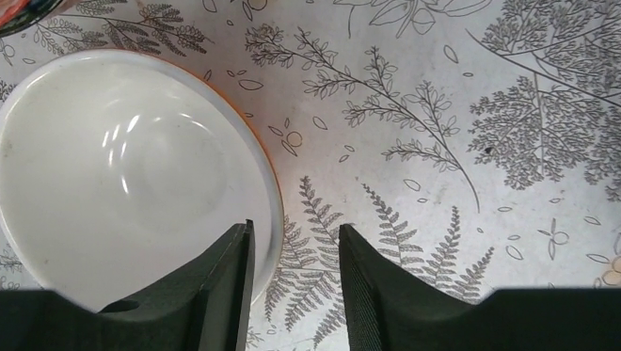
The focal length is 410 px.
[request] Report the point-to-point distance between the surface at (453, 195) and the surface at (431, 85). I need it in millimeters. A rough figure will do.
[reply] roughly 52 mm
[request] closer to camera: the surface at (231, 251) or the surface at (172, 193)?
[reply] the surface at (231, 251)
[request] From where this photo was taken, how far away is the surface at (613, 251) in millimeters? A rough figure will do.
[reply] roughly 187 mm
